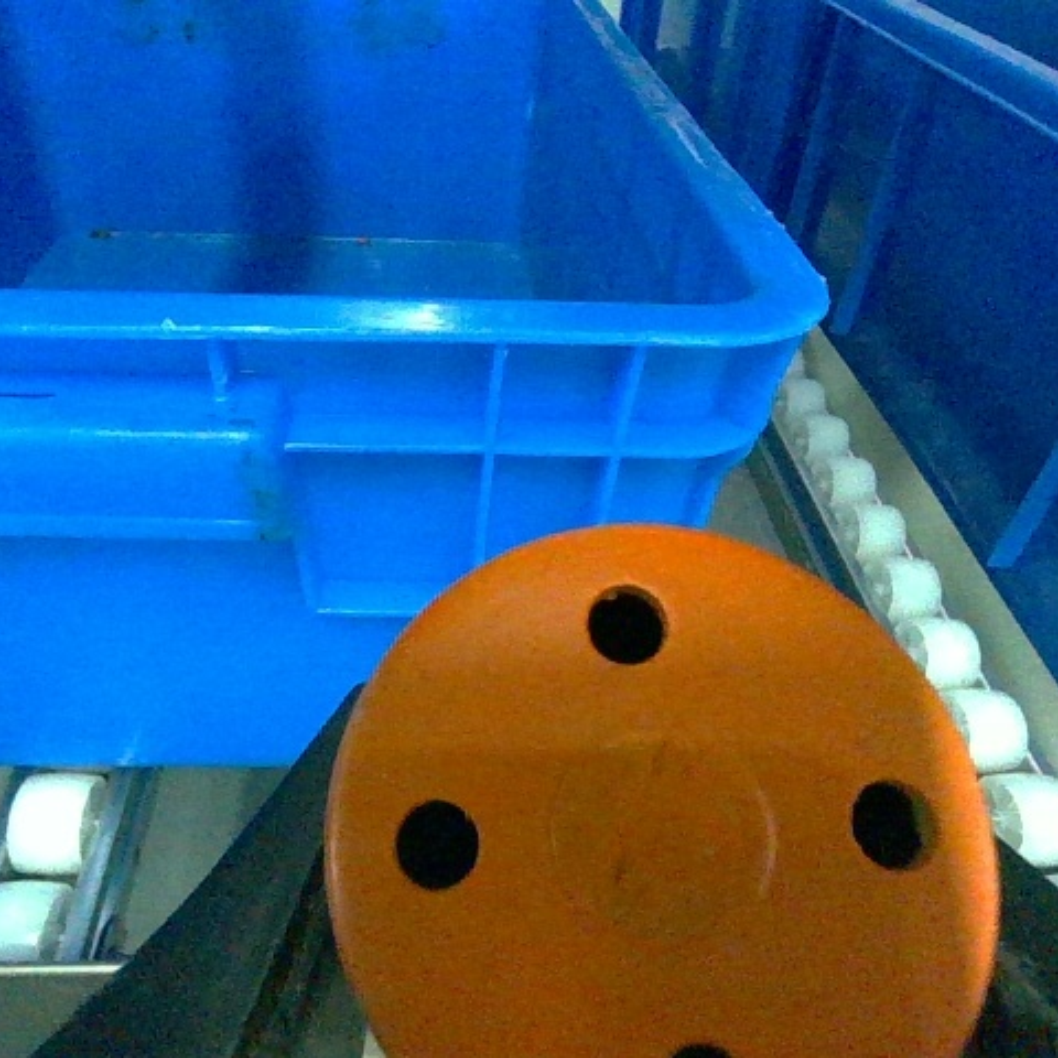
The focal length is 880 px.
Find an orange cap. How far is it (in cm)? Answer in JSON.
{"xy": [660, 772], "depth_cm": 6.3}
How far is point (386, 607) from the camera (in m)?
0.187
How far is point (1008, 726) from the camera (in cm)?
29.8
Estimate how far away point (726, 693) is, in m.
0.064
